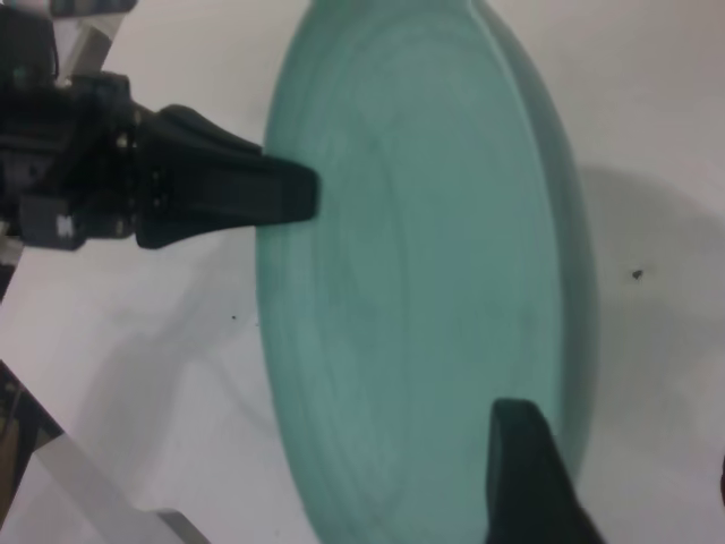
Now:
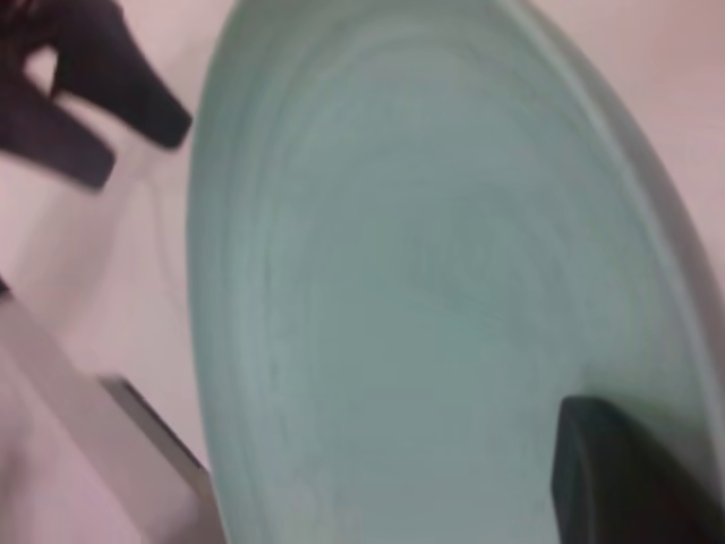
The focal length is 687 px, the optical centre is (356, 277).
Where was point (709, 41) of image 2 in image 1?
[686, 119]
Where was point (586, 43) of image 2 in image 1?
[570, 136]
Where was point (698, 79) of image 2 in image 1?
[681, 156]
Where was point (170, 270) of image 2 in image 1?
[209, 395]
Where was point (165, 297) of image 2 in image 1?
[207, 423]
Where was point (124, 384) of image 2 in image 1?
[175, 516]
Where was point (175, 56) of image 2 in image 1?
hidden
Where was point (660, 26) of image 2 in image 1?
[638, 112]
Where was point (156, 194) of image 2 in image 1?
[190, 323]
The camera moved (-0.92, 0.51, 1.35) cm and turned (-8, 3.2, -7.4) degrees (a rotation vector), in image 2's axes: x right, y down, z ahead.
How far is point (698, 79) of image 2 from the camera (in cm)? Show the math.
Match in image 1: (681, 156)
Lens distortion: small
Corrected for the turn = (681, 156) rotated by (8, -3.2, 7.4) degrees = (663, 100)
Disparity in x = 663 - 698 = -35 px
Pixels from centre = 663 - 356 = 307 px
Depth = (focal length * move right - pixels from centre * move ahead) / disparity = (687 * (-0.92) - 307 * 1.35) / (-35) = (-632.04 - 414.45) / (-35) = -1046.49 / (-35) = 29.9 cm
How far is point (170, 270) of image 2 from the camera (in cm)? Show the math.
Match in image 1: (209, 395)
Lens distortion: small
Corrected for the turn = (209, 395) rotated by (8, -3.2, 7.4) degrees = (163, 277)
Disparity in x = 163 - 170 = -7 px, too small to triangulate
Estimated depth ~ 47.2 cm
